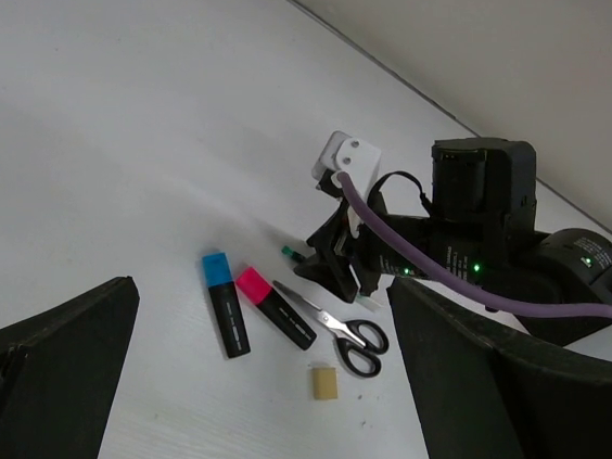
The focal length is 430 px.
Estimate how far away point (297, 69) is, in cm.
58.6
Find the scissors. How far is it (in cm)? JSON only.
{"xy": [347, 331], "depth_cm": 47.9}
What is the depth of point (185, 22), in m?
0.526
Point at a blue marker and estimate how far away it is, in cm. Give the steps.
Position in the image: (217, 271)
Edge pixels: (212, 254), (238, 354)
Size in the image = sqrt((238 - 212)^2 + (354 - 254)^2) = 103 px
Physical size: about 10.2 cm
Depth = focal length * physical size / size in the image = 430 * 10.2 / 103 = 42.6 cm
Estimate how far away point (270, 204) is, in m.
0.495
